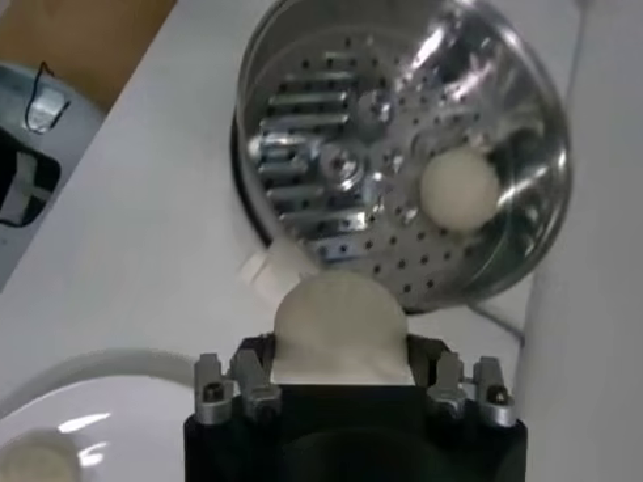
> I'd like to know how much farther point <550, 32> is than point <76, 170> from where the camera is. Report lengths in inches. Digits only.
9.7
> Let me check the distance from point <364, 219> to point <550, 32>. Report lengths in inches. Digits only.
23.1
> What's the camera's distance to point <591, 122> (inches)? Digits only.
24.4
> What is the direct line distance between point <591, 122> and point <427, 402> (inches)? Digits only.
24.6
> Checking: how far is point <199, 182> from my camera right now (inches)? Digits only.
20.2
> Please verify whether the lens is less than 2.4 inches from point <316, 447>.
no
> Tell me which of point <427, 402> and point <364, 219> sits nearer to the lens.
point <427, 402>
